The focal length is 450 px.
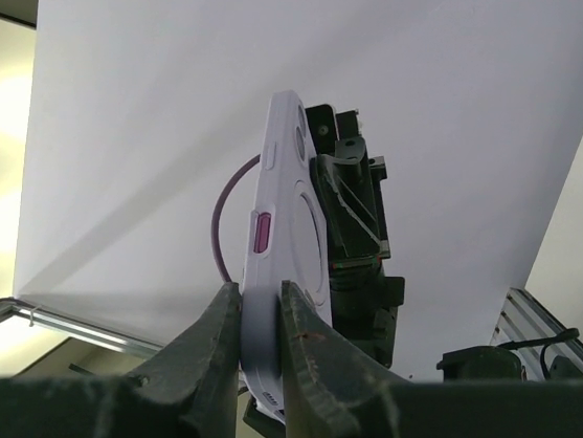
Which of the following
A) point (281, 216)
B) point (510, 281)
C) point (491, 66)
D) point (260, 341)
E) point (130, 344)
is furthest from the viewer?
point (130, 344)

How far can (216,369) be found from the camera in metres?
0.077

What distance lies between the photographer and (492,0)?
0.682 m

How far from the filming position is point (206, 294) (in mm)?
843

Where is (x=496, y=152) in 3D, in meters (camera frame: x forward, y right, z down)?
(0.722, 0.318, -0.103)

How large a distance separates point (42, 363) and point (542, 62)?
11.082 feet

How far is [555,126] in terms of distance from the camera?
701 millimetres

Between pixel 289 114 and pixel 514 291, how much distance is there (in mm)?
658

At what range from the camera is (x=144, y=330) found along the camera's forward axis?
2.887ft

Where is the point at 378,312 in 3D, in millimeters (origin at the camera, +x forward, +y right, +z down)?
(376, 71, 78)

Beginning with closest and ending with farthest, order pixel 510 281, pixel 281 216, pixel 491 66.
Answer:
pixel 281 216 → pixel 491 66 → pixel 510 281

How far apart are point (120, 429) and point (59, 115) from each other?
0.916 m

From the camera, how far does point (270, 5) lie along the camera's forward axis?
728 mm

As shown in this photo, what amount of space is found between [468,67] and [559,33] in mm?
128

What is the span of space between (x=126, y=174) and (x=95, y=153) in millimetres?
70

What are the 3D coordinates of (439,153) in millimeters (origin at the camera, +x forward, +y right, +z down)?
(735, 234, -104)

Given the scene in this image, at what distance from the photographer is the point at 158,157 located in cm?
80.4

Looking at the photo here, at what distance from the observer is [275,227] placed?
0.514 feet

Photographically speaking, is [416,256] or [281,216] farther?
[416,256]

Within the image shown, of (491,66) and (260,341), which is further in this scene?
(491,66)

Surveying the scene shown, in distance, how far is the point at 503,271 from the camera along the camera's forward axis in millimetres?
757

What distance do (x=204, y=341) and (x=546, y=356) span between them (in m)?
0.615

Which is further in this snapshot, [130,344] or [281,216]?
[130,344]
